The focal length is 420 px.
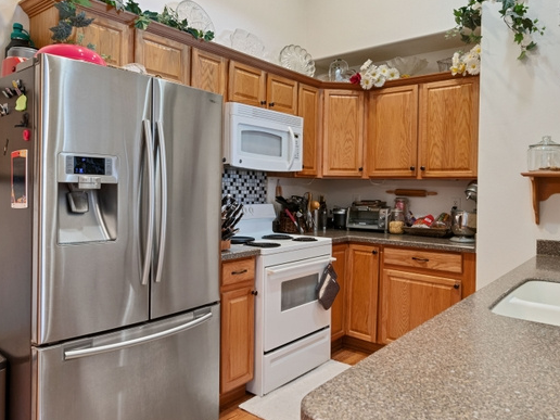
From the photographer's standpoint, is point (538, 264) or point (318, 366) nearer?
point (538, 264)

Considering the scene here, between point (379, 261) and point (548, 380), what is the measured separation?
245 centimetres

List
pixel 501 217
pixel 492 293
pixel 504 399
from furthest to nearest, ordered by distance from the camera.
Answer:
pixel 501 217 → pixel 492 293 → pixel 504 399

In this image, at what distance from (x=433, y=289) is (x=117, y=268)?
2.13 m

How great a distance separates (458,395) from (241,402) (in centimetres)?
216

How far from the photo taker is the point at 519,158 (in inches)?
99.6

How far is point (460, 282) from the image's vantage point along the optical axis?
2.83 metres

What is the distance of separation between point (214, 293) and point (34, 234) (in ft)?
3.07

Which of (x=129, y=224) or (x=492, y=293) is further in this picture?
(x=129, y=224)

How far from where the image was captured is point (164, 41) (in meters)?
2.39

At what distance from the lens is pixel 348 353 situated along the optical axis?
133 inches

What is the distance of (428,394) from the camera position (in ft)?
2.28

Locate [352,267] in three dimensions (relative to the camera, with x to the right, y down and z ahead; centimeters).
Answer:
(57, 45, 333)

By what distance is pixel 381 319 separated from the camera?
3.22 m

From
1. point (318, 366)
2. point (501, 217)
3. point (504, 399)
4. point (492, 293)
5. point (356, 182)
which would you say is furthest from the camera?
point (356, 182)

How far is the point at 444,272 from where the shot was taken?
9.51ft

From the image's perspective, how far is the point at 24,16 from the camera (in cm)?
211

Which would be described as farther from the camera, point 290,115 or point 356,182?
point 356,182

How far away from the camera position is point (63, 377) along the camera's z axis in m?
1.65

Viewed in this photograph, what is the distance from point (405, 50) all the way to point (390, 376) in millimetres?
3466

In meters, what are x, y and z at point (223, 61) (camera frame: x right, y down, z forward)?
(-0.38, -1.00, 2.77)

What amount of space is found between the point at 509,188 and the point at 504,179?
62 mm

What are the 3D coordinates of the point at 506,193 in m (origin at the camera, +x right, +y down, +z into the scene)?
(1.40, -0.10, 2.58)
